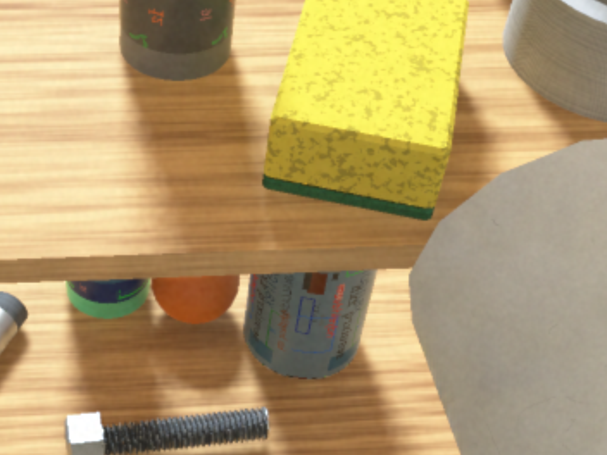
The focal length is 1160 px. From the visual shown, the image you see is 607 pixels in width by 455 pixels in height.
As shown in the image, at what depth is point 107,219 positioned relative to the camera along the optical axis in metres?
0.450

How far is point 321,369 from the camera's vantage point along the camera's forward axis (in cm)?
71.4

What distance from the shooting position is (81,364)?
71.0 centimetres

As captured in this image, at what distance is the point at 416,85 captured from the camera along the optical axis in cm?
46.9

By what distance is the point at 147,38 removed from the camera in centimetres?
50.1

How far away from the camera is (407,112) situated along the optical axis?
17.98 inches

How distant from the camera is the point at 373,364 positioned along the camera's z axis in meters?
0.740

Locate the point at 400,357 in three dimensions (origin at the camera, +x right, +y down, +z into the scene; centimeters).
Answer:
(6.1, 8.2, 74.6)

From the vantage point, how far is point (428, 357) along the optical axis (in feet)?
1.023

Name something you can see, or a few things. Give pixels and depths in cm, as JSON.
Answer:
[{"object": "sponge", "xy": [368, 97], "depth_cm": 46.1}, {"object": "bolt", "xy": [157, 435], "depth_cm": 65.6}]
